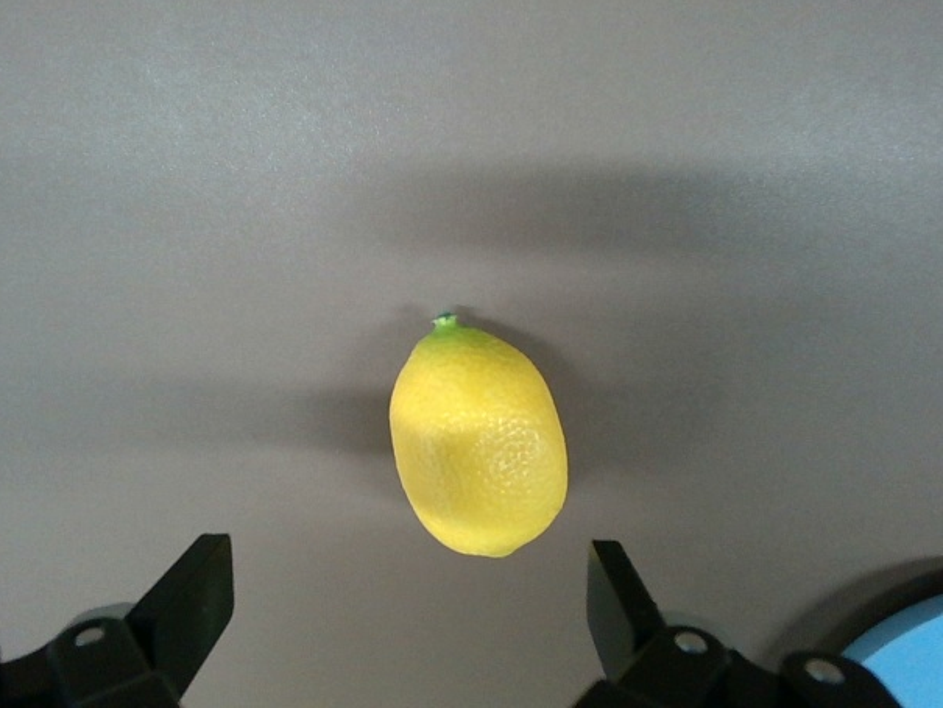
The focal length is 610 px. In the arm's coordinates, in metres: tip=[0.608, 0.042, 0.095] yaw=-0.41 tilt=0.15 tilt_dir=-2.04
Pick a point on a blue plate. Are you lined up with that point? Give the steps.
Blue plate: at (909, 676)
Going straight down, the gripper lands at: (420, 486)
Offset right in the image ~ 0.227 m
Offset up in the image ~ -0.129 m
Image right, in the arm's axes = (cos(yaw), sin(yaw)) = (cos(-0.41), sin(-0.41)) = (0.917, -0.399)
Image up, in the arm's axes = (-sin(yaw), cos(yaw)) = (0.399, 0.917)
Move = offset right * image right + offset up * image up = 0.227 * (0.917, -0.399) + (-0.129) * (0.399, 0.917) = (0.157, -0.209) m
Goal = tip + move = (0.608, 0.042) + (0.157, -0.209) = (0.765, -0.167) m
Length of the move = sqrt(0.157**2 + (-0.209)**2) = 0.261 m
Lined up (within 0.02 m)? 0.261 >= 0.02, so no
